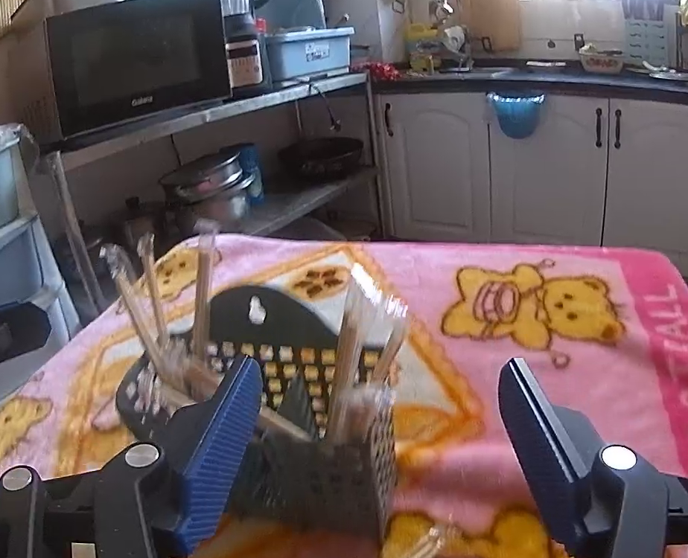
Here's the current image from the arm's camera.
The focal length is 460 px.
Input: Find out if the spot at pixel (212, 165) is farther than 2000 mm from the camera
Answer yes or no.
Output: no
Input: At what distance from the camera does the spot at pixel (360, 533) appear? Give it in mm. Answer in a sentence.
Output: Seen from the camera, the spot at pixel (360, 533) lies at a depth of 285 mm.
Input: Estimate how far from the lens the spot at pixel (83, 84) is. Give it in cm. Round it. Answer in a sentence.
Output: In camera coordinates, the spot at pixel (83, 84) has a depth of 74 cm.
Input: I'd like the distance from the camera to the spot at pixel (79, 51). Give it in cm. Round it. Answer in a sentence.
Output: The z-distance from the camera to the spot at pixel (79, 51) is 71 cm.
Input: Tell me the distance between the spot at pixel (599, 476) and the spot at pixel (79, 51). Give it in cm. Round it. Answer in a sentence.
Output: distance from the spot at pixel (599, 476) to the spot at pixel (79, 51) is roughly 99 cm
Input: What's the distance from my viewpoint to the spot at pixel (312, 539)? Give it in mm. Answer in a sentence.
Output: The estimated depth of the spot at pixel (312, 539) from the camera is 288 mm.
